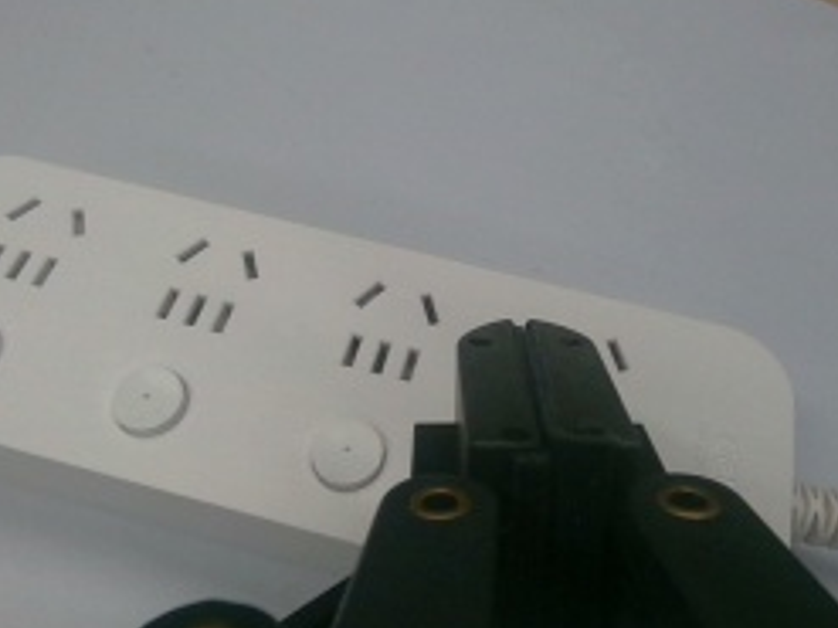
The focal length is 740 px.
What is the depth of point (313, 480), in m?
0.142
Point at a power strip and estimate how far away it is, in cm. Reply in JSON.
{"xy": [93, 327], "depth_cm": 15.5}
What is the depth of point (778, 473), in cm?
15.0
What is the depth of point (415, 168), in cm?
22.1
